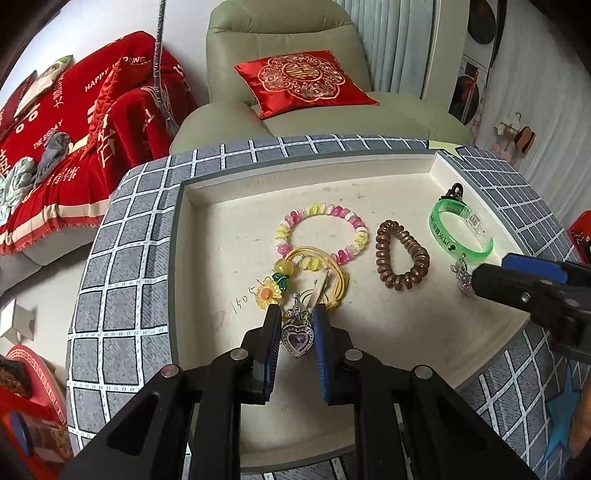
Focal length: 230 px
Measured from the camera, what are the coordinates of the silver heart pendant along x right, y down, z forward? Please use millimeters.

[-1, 51, 129]

